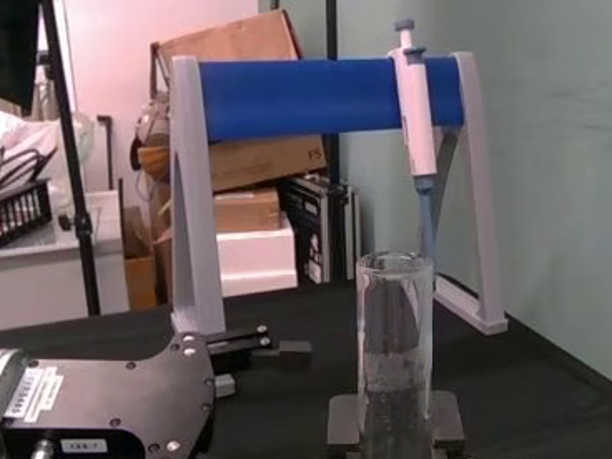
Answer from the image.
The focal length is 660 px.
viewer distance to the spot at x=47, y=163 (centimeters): 131
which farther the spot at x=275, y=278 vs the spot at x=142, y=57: spot at x=142, y=57
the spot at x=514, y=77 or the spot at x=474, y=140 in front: spot at x=474, y=140
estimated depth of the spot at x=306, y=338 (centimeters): 66
